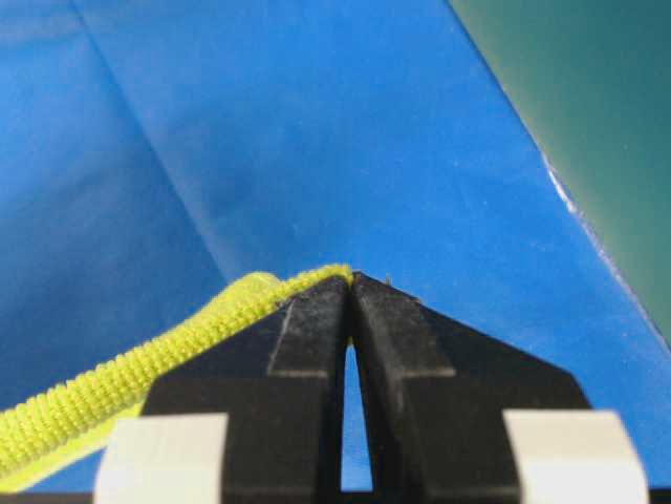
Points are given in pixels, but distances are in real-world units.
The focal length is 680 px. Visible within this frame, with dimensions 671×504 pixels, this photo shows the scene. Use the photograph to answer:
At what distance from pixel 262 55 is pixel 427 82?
88mm

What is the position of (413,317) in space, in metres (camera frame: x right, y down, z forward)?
(0.014, 0.009, 0.114)

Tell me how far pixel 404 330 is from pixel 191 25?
0.304m

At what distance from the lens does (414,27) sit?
1.207 ft

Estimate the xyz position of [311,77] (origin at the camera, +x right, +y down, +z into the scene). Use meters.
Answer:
(-0.010, -0.097, 0.358)

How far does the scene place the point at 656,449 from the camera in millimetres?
309

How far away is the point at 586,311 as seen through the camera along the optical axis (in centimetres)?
32.6

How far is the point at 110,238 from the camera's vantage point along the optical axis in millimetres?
333

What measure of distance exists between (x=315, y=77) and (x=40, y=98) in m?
0.143

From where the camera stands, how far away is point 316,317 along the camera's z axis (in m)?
0.117

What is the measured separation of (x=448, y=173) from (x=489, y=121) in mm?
38

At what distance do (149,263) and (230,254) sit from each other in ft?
0.128

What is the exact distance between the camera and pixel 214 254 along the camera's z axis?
1.086 ft

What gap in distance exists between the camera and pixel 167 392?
0.082m

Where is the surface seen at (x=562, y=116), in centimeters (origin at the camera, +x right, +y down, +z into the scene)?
(12.1, -7.6, 35.7)

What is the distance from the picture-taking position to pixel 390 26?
368 mm

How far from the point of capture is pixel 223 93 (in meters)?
0.354

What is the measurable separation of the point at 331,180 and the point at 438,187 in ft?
0.177
